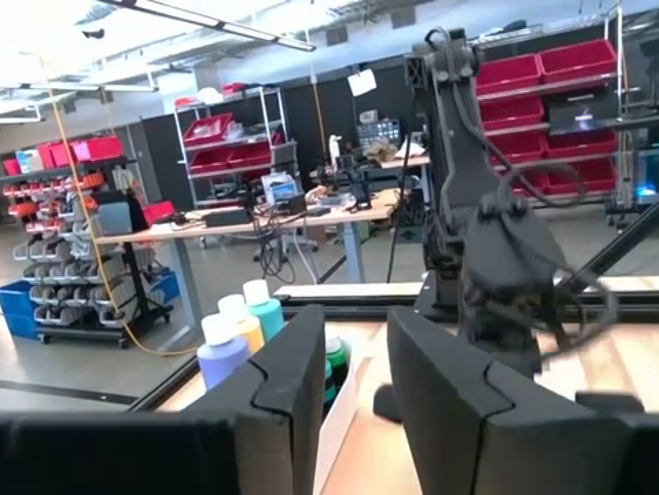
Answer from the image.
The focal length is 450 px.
What's the distance to the spot at pixel <162, 327> from the camera position? Round it. Say it as you would aloud. ten feet
What's the camera depth reading for the spot at pixel <210, 299>? Round it. Say it as you would aloud. eleven feet
Determine the distance from the spot at pixel <570, 106> to the spot at pixel <210, 299>. Round it. Say it as you would aloud. eleven feet
Please identify which of the spot at pixel <249, 98> and the spot at pixel <143, 249> is nearest the camera. the spot at pixel <143, 249>
At what distance from the camera does the spot at pixel <137, 288> appear? Round it. Say it as you would aloud. ten feet
how far apart the spot at pixel <143, 249> and the spot at pixel <162, 327>
Round it. Say it as you would aloud. two feet
What's the 3D distance the spot at pixel <360, 55> to the spot at pixel <249, 98>? Round it. Say it as you would aloud. four feet
Say the depth of the spot at pixel <360, 55>. Round it. Say it as you would aloud. sixteen feet
